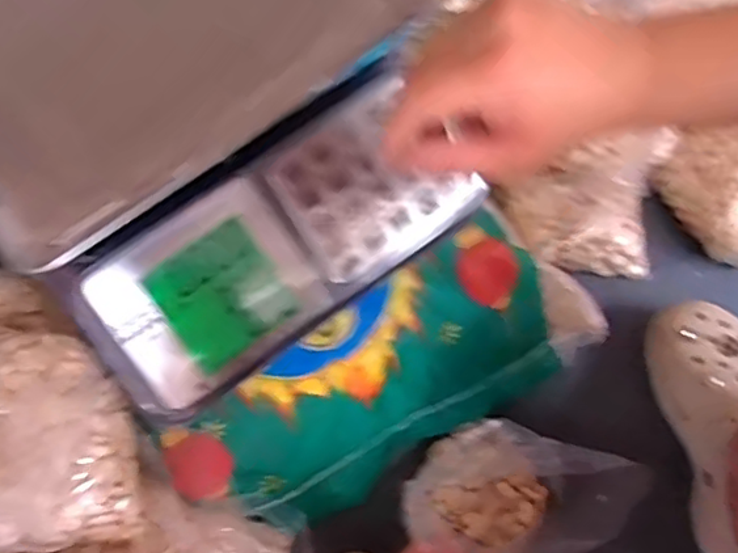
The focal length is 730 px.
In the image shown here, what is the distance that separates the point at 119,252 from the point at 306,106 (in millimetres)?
162

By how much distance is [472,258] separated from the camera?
621mm

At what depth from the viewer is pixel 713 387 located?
67.3cm

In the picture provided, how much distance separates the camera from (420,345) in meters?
0.603

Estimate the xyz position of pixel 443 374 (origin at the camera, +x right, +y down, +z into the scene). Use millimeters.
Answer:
(62, 85, 627)

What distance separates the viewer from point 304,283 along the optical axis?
0.534 metres

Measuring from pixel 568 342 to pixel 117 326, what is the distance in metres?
0.404

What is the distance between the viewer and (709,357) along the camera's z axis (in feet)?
2.277

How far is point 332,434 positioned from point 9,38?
38.0cm

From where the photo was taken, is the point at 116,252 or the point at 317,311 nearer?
the point at 116,252

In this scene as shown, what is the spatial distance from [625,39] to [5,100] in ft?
1.288

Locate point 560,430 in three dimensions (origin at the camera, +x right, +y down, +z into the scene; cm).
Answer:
(19.9, 16.5, 78.2)

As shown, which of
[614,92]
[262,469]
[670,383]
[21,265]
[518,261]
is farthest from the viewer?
[670,383]

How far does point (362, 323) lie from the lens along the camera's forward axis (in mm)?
580

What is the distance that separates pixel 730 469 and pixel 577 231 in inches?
9.82

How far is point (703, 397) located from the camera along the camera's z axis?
26.74 inches

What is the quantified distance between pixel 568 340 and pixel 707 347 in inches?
5.02

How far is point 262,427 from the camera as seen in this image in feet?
1.858

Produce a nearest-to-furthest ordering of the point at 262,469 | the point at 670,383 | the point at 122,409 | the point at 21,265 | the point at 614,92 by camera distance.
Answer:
the point at 614,92
the point at 21,265
the point at 122,409
the point at 262,469
the point at 670,383

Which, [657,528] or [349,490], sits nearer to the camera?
[349,490]

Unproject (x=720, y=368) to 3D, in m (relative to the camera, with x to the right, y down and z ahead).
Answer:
(0.312, 0.086, 0.684)

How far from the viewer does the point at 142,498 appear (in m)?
0.532
